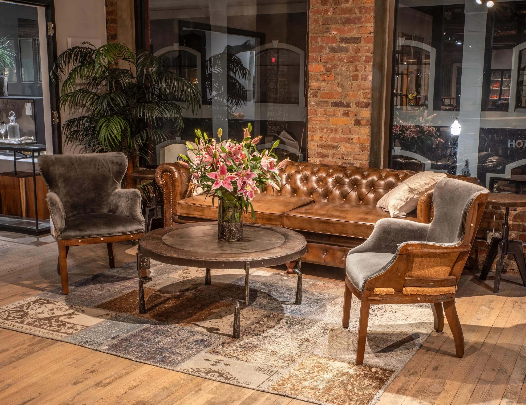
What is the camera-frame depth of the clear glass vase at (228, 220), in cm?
360.5
